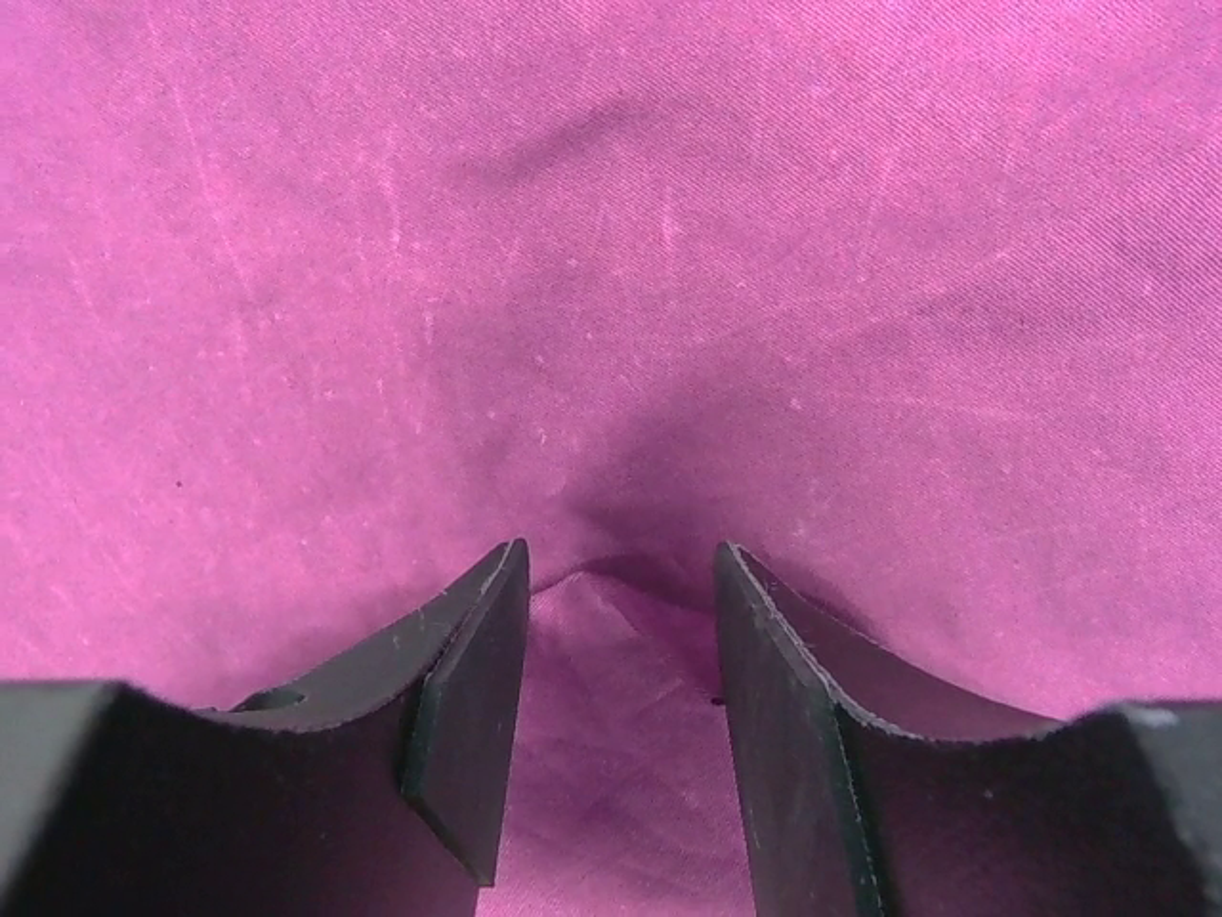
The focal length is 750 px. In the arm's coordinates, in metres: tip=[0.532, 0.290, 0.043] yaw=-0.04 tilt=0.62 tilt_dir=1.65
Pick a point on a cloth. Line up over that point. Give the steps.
Cloth: pixel (388, 287)
Spot straight below the gripper: (627, 529)
Error right in the picture ≈ -0.049 m
Error up in the picture ≈ 0.052 m
Picture right, in the arm's axes = (cos(yaw), sin(yaw)) = (cos(-0.04), sin(-0.04)) = (0.999, -0.040)
Picture up, in the arm's axes = (-sin(yaw), cos(yaw)) = (0.040, 0.999)
Move = error right × picture right + error up × picture up = -0.049 × (0.999, -0.040) + 0.052 × (0.040, 0.999) = (-0.047, 0.054) m
Target = tip + move = (0.532, 0.290) + (-0.047, 0.054) = (0.485, 0.344) m
Length of the move = √((-0.047)² + 0.054²) = 0.072 m
Already lined up (within 0.02 m)? 0.072 ≥ 0.02, so no
